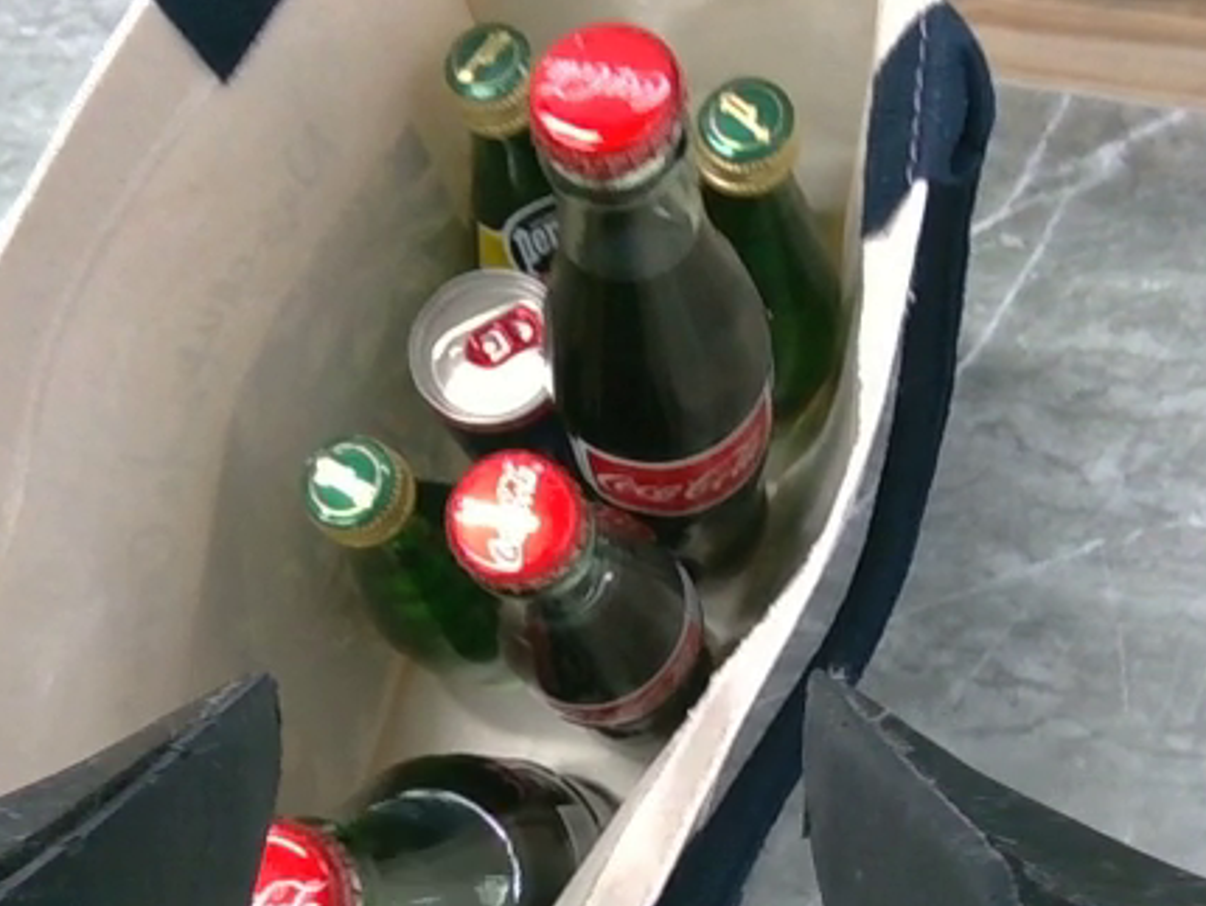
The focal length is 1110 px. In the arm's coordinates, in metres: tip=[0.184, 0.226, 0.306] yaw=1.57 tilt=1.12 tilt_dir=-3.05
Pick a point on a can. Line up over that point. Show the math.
Can: pixel (480, 346)
Going straight down, the gripper lands at: (705, 790)
Error right in the image ≈ -0.057 m
Error up in the image ≈ 0.132 m
Image right, in the arm's axes = (cos(yaw), sin(yaw)) = (cos(1.57), sin(1.57)) = (0.001, 1.000)
Image up, in the arm's axes = (-sin(yaw), cos(yaw)) = (-1.000, 0.001)
Move = error right × image right + error up × image up = -0.057 × (0.001, 1.000) + 0.132 × (-1.000, 0.001) = (-0.132, -0.057) m
Target = tip + move = (0.184, 0.226) + (-0.132, -0.057) = (0.052, 0.169) m
Length of the move = √((-0.132)² + (-0.057)²) = 0.144 m
Lined up before the move (within 0.02 m)? 0.144 ≥ 0.02, so no
